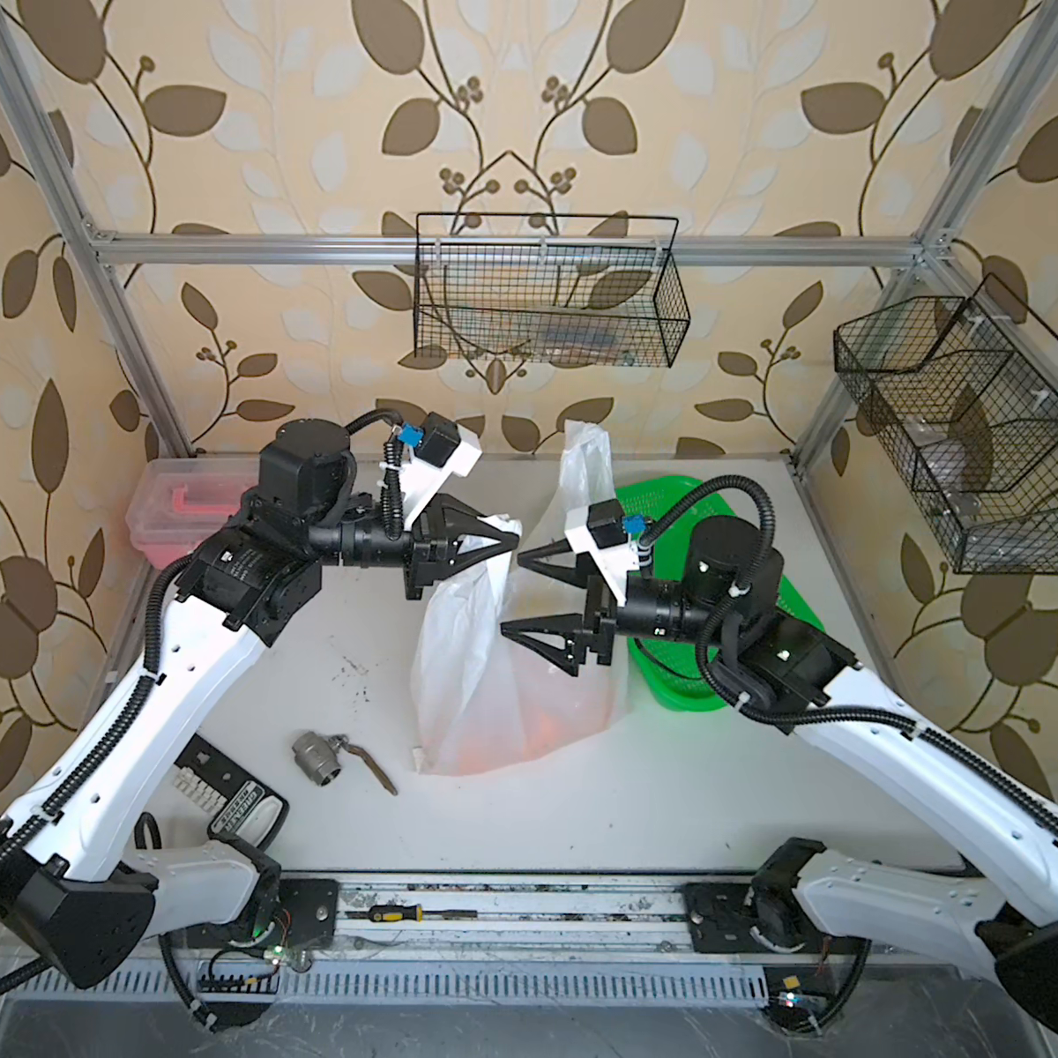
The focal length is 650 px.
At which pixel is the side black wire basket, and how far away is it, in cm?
(1018, 458), 74.6 cm
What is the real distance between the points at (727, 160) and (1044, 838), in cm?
82.1
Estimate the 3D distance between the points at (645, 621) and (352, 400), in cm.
76.1
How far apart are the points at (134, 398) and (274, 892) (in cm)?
83.4
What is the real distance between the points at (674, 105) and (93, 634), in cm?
109.1
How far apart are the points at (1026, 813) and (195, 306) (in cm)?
112.2
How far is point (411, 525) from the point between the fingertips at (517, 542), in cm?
10.3
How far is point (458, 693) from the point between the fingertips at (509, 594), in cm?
12.9
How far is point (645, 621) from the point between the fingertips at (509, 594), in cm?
13.0
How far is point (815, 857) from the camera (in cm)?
65.1
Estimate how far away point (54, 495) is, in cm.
88.9
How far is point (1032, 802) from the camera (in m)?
0.428
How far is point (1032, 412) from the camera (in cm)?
73.7
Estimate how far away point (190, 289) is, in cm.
101.0
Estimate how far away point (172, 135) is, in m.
0.846
